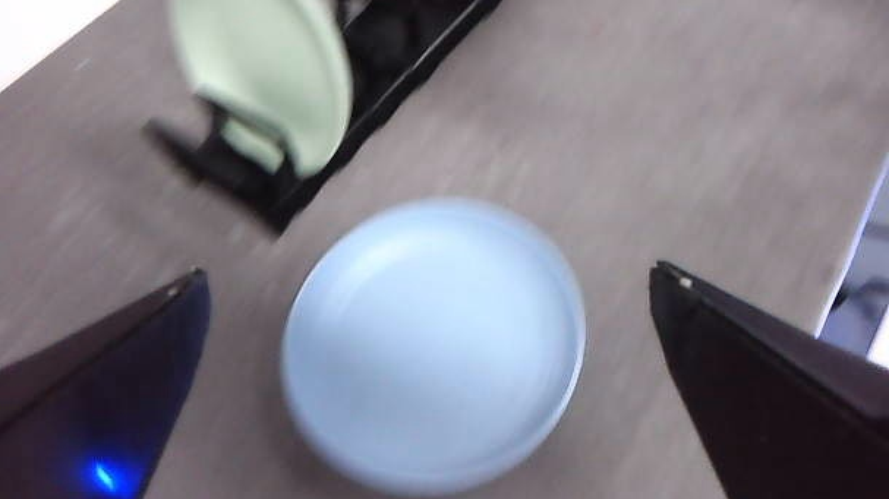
Input: Using the green plate at [262, 43] as the origin, is the blue plate at [435, 363] up or down along the image's vertical axis?
Output: down
Input: Quick one: left or right to back the gripper off from the green plate at [262, 43]?
Output: right
Input: I need the green plate at [262, 43] at the blue plate at [435, 363]. Do I move it left or right in the picture?
Output: right
